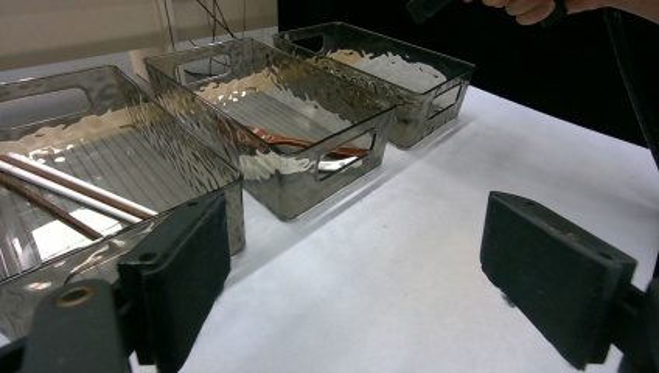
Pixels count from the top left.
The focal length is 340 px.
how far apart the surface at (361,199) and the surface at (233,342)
A string stretched from the surface at (361,199) to the surface at (233,342) would measure 0.181 m.

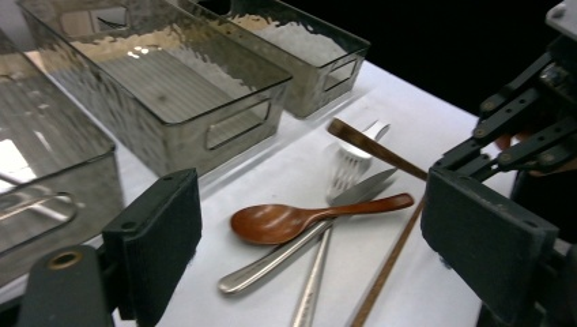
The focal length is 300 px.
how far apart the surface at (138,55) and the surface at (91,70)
A string stretched from the surface at (138,55) to the surface at (91,70) would measure 0.177 m.

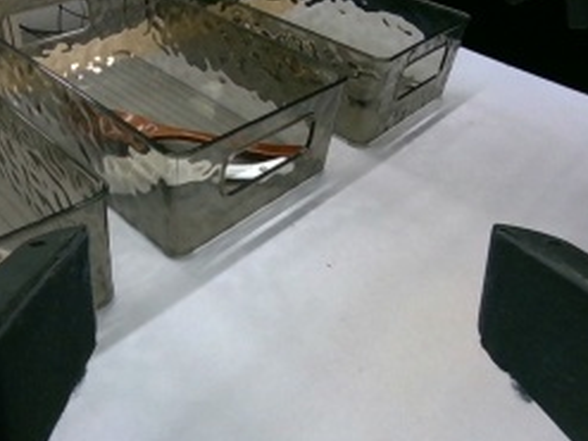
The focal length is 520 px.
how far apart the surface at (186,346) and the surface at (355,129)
A string stretched from the surface at (186,346) to the surface at (355,129) would measure 0.233 m.

